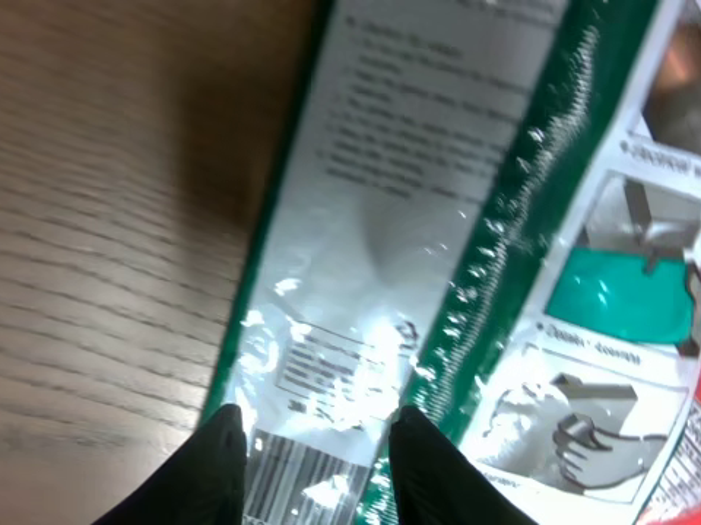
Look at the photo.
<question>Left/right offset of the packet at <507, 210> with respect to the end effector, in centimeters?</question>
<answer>4.9 centimeters right, more or less.</answer>
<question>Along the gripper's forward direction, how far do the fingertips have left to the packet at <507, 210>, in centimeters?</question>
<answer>Approximately 4.1 centimeters.</answer>
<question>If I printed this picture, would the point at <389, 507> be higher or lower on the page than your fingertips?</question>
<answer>The point at <389, 507> is lower in the picture.</answer>
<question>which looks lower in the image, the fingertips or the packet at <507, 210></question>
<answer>The fingertips are lower in the image.</answer>
